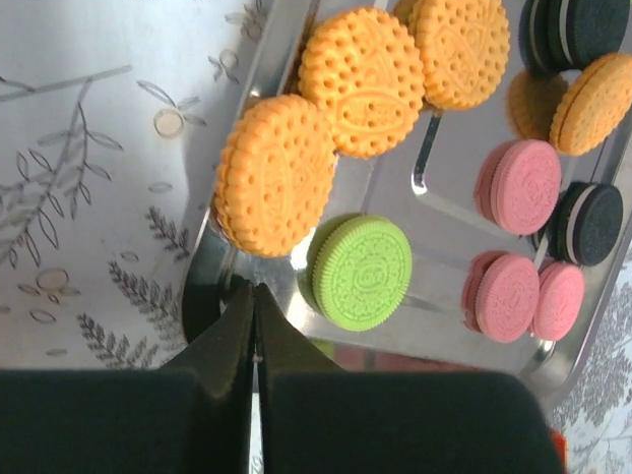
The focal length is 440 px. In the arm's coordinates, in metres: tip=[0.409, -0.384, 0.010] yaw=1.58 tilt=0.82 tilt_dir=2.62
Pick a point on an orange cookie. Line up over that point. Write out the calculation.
Orange cookie: at (360, 69)
Spot straight below the gripper: (247, 284)
Offset right in the image ≈ 0.031 m
Offset up in the image ≈ 0.073 m
Image right, in the arm's axes = (cos(yaw), sin(yaw)) = (cos(1.58), sin(1.58)) = (-0.009, 1.000)
Image up, in the arm's axes = (-sin(yaw), cos(yaw)) = (-1.000, -0.009)
Move = offset right · image right + offset up · image up = 0.031 · (-0.009, 1.000) + 0.073 · (-1.000, -0.009) = (-0.073, 0.030) m
Goal = tip + move = (0.409, -0.384) + (-0.073, 0.030) = (0.336, -0.354) m
Distance to move = √((-0.073)² + 0.030²) = 0.079 m
Lined up already (within 0.02 m)? 0.079 ≥ 0.02, so no
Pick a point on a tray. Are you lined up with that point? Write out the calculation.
Tray: at (411, 184)
Spot straight below the gripper: (247, 284)
Offset right in the image ≈ 0.074 m
Offset up in the image ≈ 0.033 m
Image right, in the arm's axes = (cos(yaw), sin(yaw)) = (cos(1.58), sin(1.58)) = (-0.009, 1.000)
Image up, in the arm's axes = (-sin(yaw), cos(yaw)) = (-1.000, -0.009)
Move = offset right · image right + offset up · image up = 0.074 · (-0.009, 1.000) + 0.033 · (-1.000, -0.009) = (-0.034, 0.074) m
Goal = tip + move = (0.409, -0.384) + (-0.034, 0.074) = (0.375, -0.310) m
Distance to move = √((-0.034)² + 0.074²) = 0.081 m
Lined up (within 0.02 m)? 0.081 ≥ 0.02, so no
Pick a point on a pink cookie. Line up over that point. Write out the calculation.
Pink cookie: at (506, 296)
Spot straight below the gripper: (247, 284)
Offset right in the image ≈ 0.137 m
Offset up in the image ≈ -0.022 m
Image right, in the arm's axes = (cos(yaw), sin(yaw)) = (cos(1.58), sin(1.58)) = (-0.009, 1.000)
Image up, in the arm's axes = (-sin(yaw), cos(yaw)) = (-1.000, -0.009)
Move = offset right · image right + offset up · image up = 0.137 · (-0.009, 1.000) + (-0.022) · (-1.000, -0.009) = (0.021, 0.137) m
Goal = tip + move = (0.409, -0.384) + (0.021, 0.137) = (0.430, -0.247) m
Distance to move = √(0.021² + 0.137²) = 0.139 m
Lined up already (within 0.02 m)? 0.139 ≥ 0.02, so no
